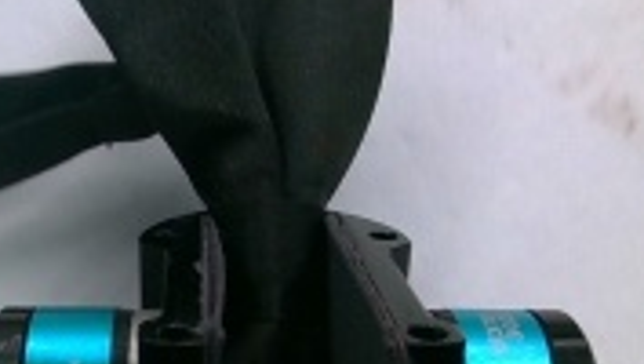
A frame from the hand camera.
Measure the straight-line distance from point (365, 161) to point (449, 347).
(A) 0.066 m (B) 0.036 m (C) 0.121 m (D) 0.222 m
A

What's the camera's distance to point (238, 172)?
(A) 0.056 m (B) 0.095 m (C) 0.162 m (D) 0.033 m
B

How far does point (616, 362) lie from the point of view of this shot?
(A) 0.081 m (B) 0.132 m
B

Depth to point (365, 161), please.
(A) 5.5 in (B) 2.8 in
A

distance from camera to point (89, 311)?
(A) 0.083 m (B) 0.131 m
A

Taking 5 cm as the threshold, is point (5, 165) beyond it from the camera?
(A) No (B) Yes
B

